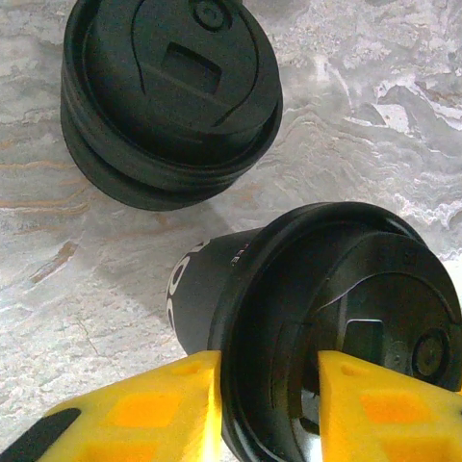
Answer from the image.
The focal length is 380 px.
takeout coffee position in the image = x=336, y=318
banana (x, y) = can't see any banana
